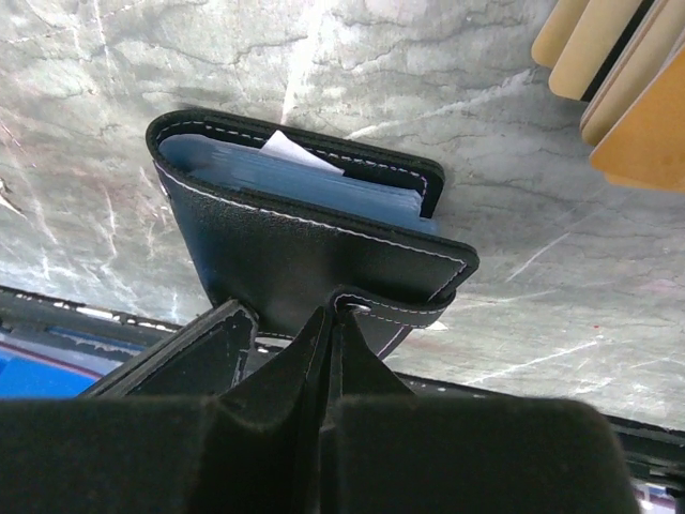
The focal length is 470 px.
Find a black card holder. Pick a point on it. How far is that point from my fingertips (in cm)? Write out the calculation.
Where the fingertips would meet: at (334, 313), depth ~ 14.9 cm
Black card holder: at (291, 256), depth ~ 12.8 cm
Forward = object depth - fingertip depth = 12.8 - 14.9 = -2.1 cm
Right of the fingertips ~ -1.1 cm
Down from the fingertips ~ -1.8 cm
Total distance = sqrt(forward**2 + right**2 + down**2) = sqrt((-2.1)**2 + (-1.1)**2 + (-1.8)**2) = 3.0 cm
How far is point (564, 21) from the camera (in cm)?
7.2
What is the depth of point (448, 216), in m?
0.124
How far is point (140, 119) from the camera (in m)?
0.118
